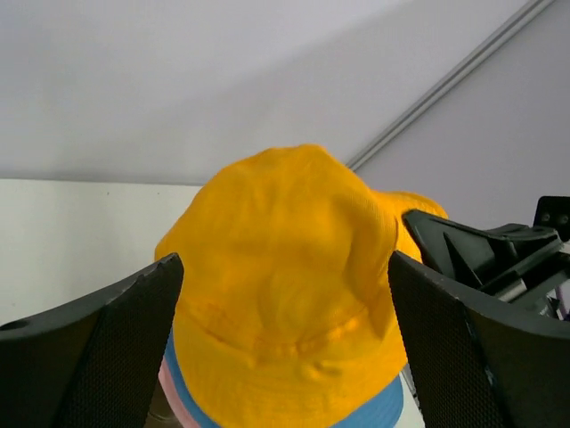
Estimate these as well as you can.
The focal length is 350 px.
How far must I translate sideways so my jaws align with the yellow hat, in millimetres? Right: 2 mm.
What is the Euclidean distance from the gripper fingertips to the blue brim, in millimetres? 234 mm.
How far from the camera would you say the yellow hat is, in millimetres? 223 mm.
